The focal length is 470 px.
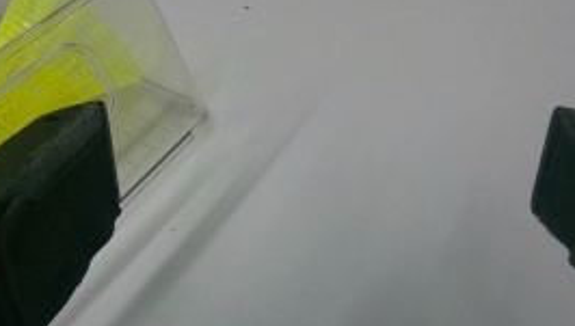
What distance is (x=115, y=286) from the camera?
0.16 m

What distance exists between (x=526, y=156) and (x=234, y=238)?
10.5 cm

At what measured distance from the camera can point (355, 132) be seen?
185 millimetres

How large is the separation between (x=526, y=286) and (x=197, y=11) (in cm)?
22.0

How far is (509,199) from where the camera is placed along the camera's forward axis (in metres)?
0.15

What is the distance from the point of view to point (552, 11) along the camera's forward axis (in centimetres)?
20.4

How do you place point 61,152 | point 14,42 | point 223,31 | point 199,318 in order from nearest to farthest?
point 61,152
point 14,42
point 199,318
point 223,31

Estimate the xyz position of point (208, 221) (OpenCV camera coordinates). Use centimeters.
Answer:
(-2.9, 2.1, 17.3)

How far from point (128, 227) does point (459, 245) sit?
0.12 m

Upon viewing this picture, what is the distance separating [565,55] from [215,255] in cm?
15.8

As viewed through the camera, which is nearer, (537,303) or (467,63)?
(537,303)

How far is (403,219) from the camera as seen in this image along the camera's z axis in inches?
6.13

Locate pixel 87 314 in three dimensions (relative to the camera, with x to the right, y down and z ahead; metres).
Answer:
(-0.067, 0.051, 0.160)

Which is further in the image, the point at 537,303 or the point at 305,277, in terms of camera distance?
the point at 305,277

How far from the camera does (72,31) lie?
140 mm

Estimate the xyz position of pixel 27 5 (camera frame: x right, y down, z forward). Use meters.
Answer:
(-0.107, -0.065, 0.189)

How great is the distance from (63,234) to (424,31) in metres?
0.18

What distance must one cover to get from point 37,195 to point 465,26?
7.63 inches

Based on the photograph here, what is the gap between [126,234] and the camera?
0.18 metres

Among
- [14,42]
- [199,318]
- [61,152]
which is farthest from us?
[199,318]

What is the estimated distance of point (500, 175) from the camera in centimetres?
15.8

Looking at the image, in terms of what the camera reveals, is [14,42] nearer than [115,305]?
Yes

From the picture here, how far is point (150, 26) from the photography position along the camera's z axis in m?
0.17
